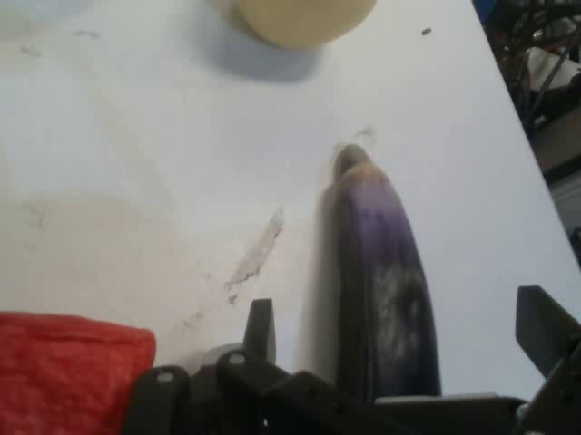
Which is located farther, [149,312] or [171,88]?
[171,88]

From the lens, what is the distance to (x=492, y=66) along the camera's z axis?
1.127ft

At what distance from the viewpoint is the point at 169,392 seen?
0.373 ft

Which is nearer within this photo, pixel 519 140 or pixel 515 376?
pixel 515 376

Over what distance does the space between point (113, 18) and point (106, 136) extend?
6.0cm

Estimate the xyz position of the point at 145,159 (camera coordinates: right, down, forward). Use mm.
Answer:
(-63, -25, 238)

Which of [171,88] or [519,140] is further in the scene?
[519,140]

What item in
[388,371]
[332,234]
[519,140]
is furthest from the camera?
[519,140]

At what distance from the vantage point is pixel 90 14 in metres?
0.251

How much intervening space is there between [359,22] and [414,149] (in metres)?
0.076

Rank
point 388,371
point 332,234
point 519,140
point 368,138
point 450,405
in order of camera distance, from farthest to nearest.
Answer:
point 519,140 → point 368,138 → point 332,234 → point 388,371 → point 450,405

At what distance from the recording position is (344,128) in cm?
28.5

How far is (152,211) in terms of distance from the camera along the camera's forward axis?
0.232 m

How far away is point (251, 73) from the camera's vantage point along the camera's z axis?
0.898ft

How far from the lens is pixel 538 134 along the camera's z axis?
58.9 centimetres

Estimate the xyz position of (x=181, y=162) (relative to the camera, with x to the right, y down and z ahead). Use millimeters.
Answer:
(-49, -24, 244)

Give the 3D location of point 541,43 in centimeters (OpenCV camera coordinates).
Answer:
(31.0, -21.5, 68.7)

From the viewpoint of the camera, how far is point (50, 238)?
8.41 inches

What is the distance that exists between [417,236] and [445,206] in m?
0.027

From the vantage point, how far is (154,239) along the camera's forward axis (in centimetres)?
22.9

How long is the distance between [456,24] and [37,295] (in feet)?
0.927

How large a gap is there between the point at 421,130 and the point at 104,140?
16.7cm

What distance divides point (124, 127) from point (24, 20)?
0.062 m
